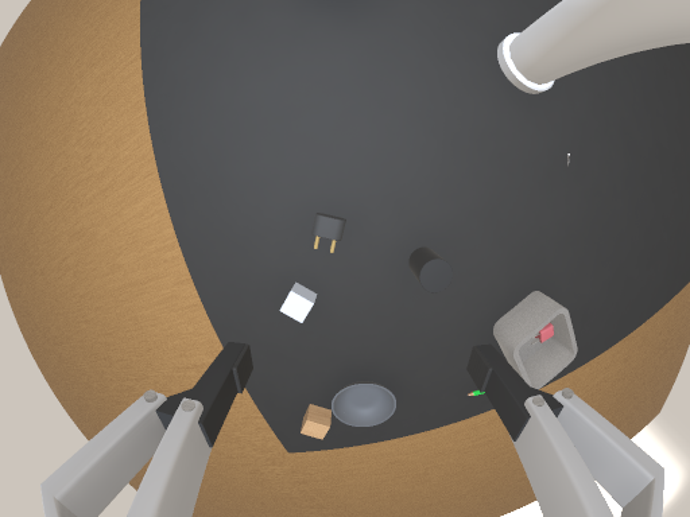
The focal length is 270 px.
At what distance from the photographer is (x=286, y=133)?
29.0cm

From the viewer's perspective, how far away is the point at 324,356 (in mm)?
362

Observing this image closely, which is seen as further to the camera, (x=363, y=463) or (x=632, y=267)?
(x=363, y=463)

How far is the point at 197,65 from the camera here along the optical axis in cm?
26.4

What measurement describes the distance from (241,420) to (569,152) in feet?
6.863

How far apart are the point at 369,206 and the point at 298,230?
89mm

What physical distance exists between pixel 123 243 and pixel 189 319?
63.9 centimetres

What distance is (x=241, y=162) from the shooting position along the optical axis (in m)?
0.299

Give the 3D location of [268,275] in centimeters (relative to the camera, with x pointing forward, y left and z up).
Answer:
(33.4, 9.6, -2.1)

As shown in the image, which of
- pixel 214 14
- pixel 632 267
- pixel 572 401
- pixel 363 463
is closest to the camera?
pixel 572 401

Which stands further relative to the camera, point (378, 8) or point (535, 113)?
point (535, 113)

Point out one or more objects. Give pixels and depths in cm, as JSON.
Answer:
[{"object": "block", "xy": [316, 422], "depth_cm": 35.4}, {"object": "bowl", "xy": [364, 404], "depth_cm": 37.9}, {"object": "charger", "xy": [328, 229], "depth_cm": 29.3}, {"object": "cube", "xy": [298, 302], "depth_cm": 30.8}, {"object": "bin", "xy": [537, 354], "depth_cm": 34.9}]

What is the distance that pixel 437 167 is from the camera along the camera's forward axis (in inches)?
11.63

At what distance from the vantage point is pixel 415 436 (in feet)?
5.130

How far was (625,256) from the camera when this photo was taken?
311mm

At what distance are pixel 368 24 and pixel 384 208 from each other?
0.786 ft

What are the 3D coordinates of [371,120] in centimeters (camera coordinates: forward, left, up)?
(28.4, -3.0, 15.8)

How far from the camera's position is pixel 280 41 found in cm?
25.8
